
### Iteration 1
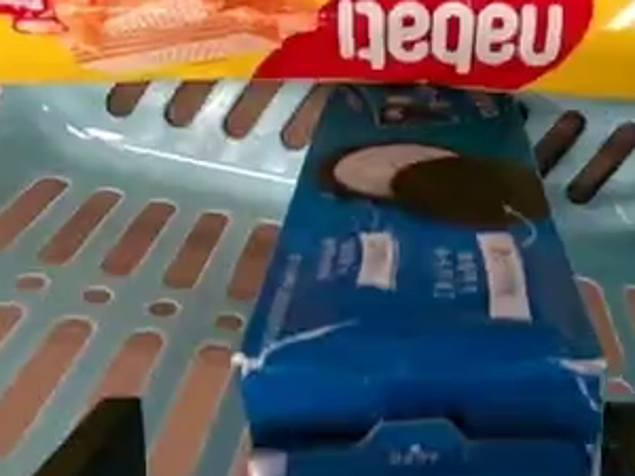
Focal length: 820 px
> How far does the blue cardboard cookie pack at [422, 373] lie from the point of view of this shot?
0.136 m
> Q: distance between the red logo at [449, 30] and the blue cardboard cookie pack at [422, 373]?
0.090 m
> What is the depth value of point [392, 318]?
0.145 m
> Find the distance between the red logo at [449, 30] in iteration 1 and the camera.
0.189 m

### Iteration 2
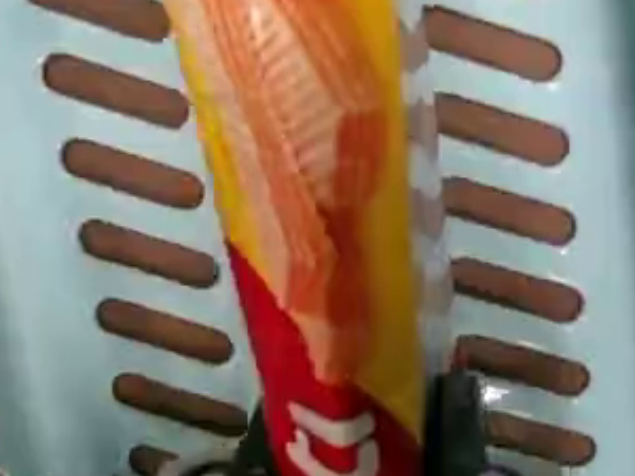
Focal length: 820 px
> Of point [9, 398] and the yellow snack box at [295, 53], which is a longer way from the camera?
point [9, 398]
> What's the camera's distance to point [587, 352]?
0.220 m
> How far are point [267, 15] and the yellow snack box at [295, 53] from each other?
0.005 m

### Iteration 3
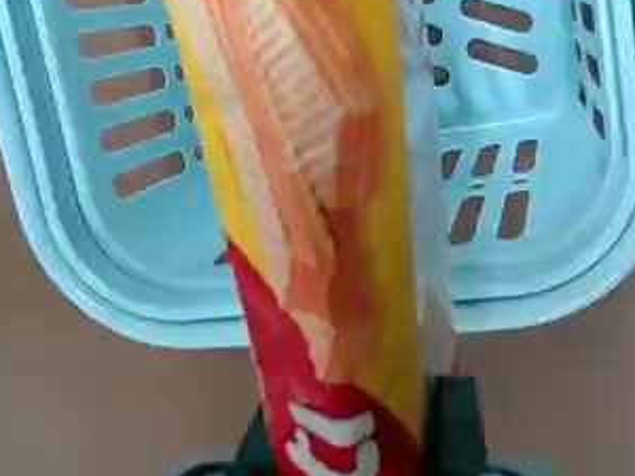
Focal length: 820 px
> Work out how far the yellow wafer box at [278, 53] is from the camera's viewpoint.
0.085 m
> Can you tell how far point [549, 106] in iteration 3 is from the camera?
0.414 m
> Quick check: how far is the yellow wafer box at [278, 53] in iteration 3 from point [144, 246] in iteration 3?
0.263 m

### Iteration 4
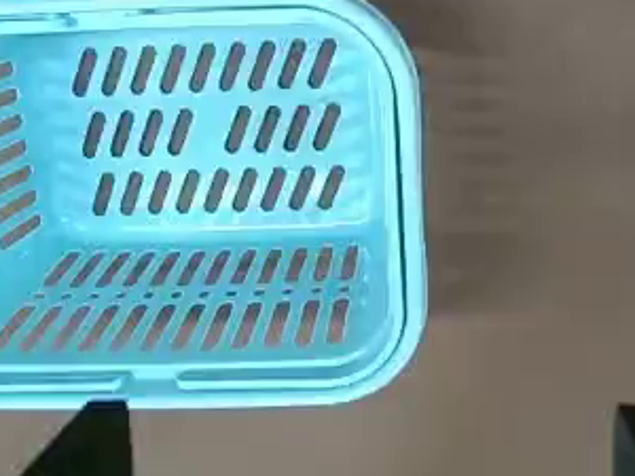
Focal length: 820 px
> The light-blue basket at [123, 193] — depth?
0.649 m
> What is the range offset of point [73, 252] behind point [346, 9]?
0.253 m
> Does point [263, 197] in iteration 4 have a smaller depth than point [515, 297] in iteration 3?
no
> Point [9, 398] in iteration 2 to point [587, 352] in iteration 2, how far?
0.152 m
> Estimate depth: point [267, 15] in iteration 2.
0.080 m
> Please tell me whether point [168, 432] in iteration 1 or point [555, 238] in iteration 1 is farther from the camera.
point [168, 432] in iteration 1
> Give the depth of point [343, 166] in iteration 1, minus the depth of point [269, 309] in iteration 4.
-0.342 m
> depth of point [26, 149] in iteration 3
0.309 m
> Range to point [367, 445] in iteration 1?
0.141 m
